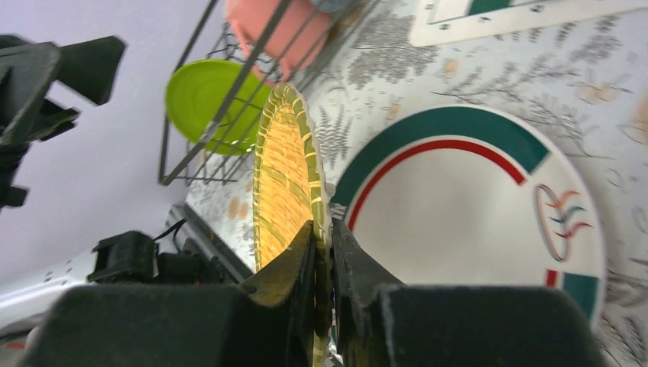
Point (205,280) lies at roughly 20.8 inches from the camera.
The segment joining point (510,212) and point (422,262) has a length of 2.7 inches.
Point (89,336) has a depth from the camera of 1.2 inches.
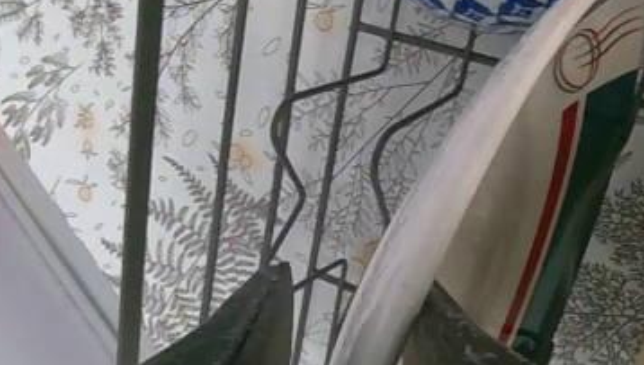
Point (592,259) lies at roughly 11.6 inches from the camera.
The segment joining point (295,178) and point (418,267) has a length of 9.1 inches.
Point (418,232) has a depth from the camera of 4.7 inches.
